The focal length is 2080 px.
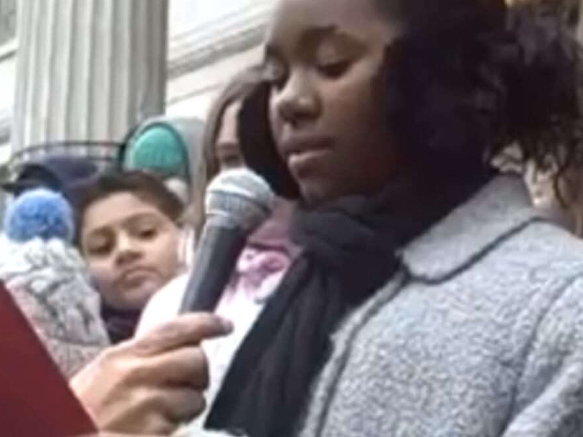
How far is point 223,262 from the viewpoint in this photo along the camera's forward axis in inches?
80.5

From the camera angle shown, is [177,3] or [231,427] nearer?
[231,427]

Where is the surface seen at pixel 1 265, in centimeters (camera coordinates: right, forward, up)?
(-38, 274, -6)

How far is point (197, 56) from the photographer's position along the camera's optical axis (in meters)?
12.2

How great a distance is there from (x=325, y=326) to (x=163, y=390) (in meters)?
0.24

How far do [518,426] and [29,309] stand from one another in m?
0.90

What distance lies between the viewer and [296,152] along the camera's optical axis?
2.11m

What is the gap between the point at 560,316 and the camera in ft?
6.38

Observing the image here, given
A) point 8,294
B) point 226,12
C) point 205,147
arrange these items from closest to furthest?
point 8,294 → point 205,147 → point 226,12

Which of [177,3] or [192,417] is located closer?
[192,417]

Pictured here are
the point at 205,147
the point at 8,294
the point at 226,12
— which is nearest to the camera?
the point at 8,294

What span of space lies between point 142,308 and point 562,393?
1.75 metres

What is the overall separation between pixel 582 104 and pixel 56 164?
6.26ft

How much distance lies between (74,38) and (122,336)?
5.67 m

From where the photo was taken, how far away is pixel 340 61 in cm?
209

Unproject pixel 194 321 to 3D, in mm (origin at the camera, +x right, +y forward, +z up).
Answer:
(-87, 1853, -91)

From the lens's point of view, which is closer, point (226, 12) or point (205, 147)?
point (205, 147)

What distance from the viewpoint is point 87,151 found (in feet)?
24.6

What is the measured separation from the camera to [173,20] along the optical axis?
41.2 feet

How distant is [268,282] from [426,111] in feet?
1.03

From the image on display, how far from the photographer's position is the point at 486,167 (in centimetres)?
214

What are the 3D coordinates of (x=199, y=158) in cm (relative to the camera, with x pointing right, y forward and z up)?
(-17, 377, 11)

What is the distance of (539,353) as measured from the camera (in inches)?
76.3
